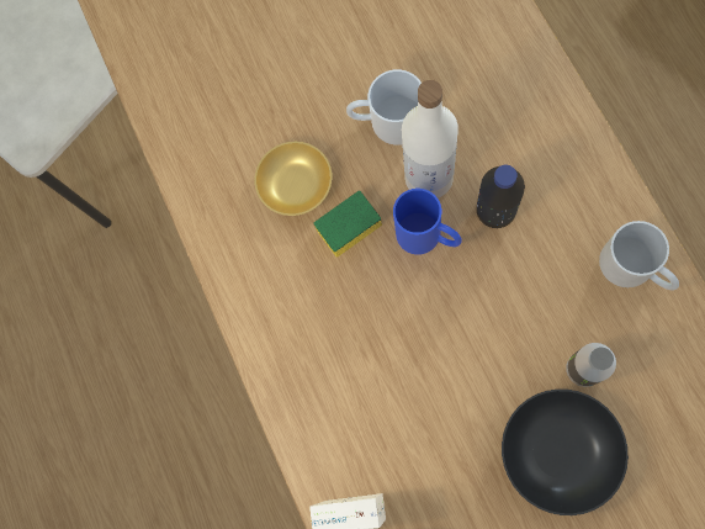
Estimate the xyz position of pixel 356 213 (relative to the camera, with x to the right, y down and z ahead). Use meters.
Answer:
(0.006, -0.077, 1.236)

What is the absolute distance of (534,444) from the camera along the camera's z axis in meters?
1.17

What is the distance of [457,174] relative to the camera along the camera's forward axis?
4.186ft

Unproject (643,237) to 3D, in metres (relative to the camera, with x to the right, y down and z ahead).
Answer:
(0.428, -0.040, 1.200)

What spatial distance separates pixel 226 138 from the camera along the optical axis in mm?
1326

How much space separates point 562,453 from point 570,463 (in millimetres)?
17

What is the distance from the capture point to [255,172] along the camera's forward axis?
1274 millimetres

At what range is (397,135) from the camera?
4.127ft

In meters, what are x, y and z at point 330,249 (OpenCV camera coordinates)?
(-0.033, -0.023, 1.256)

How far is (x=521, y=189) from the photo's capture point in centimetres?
114.4

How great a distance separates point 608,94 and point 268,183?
4.430ft

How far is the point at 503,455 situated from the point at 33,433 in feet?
5.03

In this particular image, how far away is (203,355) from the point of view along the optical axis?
7.238 feet

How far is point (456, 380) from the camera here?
1200mm

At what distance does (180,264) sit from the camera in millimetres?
2275

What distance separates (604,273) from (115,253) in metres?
1.51

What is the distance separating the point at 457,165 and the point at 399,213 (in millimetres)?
137
